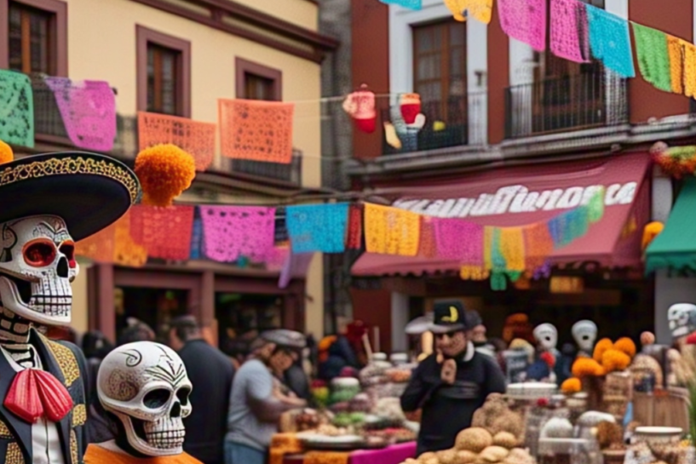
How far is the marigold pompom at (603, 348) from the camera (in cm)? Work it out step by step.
Opposite edges: (609, 338), (593, 358)
Physical size ≈ 15.4 cm
Size in the image = √((609 − 593)² + (358 − 338)²) = 26 px
Focal length ≈ 1030 px
Depth = focal length × physical size / size in the image = 1030 × 15.4 / 26 = 610.1 cm
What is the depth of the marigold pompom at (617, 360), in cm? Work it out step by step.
Opposite edges: (600, 360), (631, 360)
Physical size ≈ 18.0 cm
Size in the image = 631 − 600 = 31 px
Depth = focal length × physical size / size in the image = 1030 × 18.0 / 31 = 598.1 cm
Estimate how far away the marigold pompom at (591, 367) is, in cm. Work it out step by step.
Opposite edges: (571, 373), (605, 369)
Physical size ≈ 19.7 cm
Size in the image = √((605 − 571)² + (373 − 369)²) = 34 px
Depth = focal length × physical size / size in the image = 1030 × 19.7 / 34 = 596.8 cm
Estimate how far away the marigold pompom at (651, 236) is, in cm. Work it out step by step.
Opposite edges: (663, 222), (641, 248)
Physical size ≈ 44.2 cm
Size in the image = √((663 − 641)² + (248 − 222)²) = 34 px
Depth = focal length × physical size / size in the image = 1030 × 44.2 / 34 = 1339.0 cm
